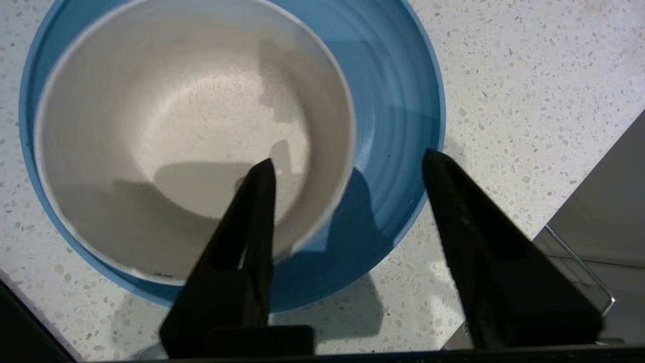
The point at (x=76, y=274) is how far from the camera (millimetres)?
172 mm.
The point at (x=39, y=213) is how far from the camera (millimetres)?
176 mm.
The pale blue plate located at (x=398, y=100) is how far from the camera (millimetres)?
185 mm.
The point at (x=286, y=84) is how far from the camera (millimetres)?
183 mm.
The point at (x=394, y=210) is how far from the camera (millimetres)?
172 mm.
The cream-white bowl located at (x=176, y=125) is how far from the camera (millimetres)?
184 mm.
